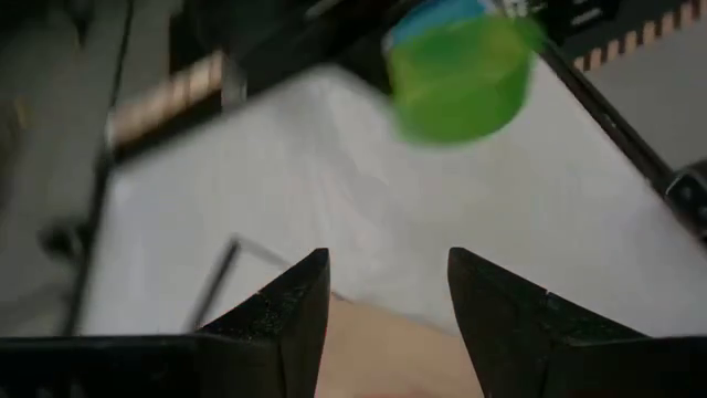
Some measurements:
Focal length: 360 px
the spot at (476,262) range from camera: 9.3 centimeters
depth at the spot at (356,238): 41.1 centimeters
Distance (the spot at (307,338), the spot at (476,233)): 31.3 centimeters
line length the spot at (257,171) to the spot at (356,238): 20.5 centimeters
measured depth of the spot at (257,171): 52.8 centimeters
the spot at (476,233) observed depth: 36.1 centimeters
